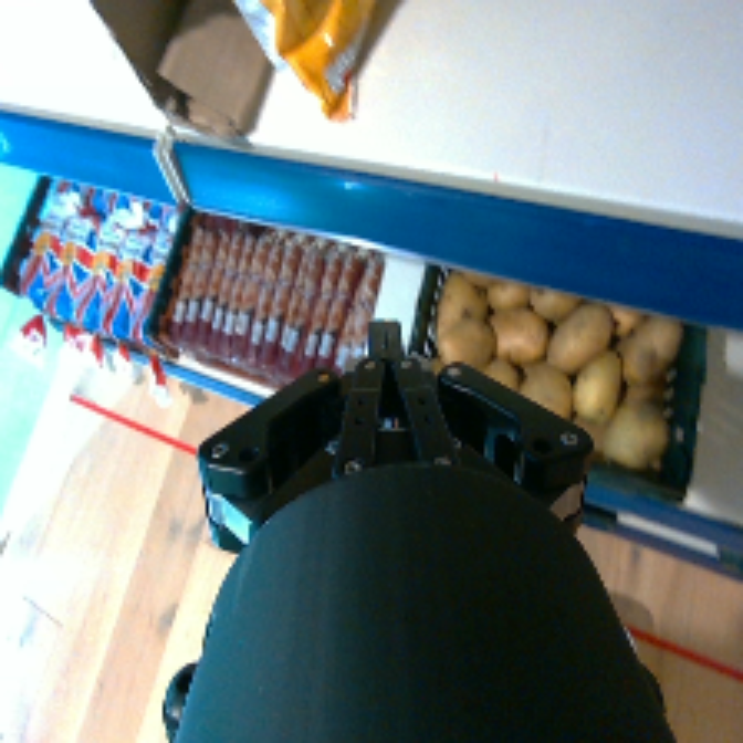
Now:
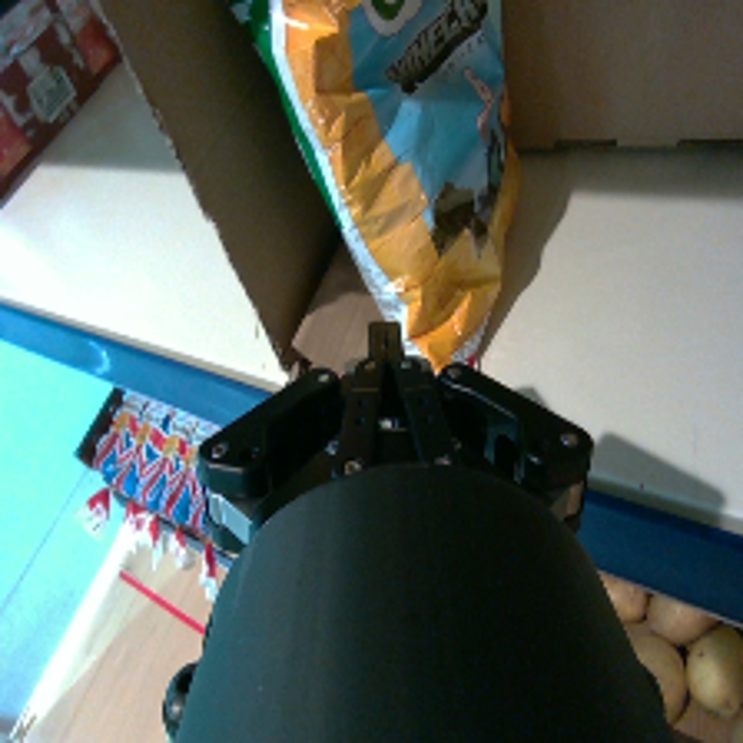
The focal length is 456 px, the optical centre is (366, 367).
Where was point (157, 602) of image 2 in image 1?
[112, 418]
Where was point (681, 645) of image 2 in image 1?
[572, 374]
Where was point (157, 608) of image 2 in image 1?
[113, 424]
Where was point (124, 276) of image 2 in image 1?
out of view
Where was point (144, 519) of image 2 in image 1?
[84, 340]
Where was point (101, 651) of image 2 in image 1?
[64, 468]
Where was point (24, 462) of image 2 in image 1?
out of view
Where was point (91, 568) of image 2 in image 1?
[39, 395]
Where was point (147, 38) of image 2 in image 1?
out of view
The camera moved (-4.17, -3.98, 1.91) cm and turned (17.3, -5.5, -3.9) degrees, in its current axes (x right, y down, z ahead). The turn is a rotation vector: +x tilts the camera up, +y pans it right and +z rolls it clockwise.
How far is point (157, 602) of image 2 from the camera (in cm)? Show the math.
In image 1: (112, 418)
Lens distortion: too large to triangulate
Estimated depth ≈ 132.8 cm
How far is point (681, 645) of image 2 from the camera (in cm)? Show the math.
In image 1: (572, 374)
Lens distortion: too large to triangulate
Estimated depth ≈ 49.8 cm
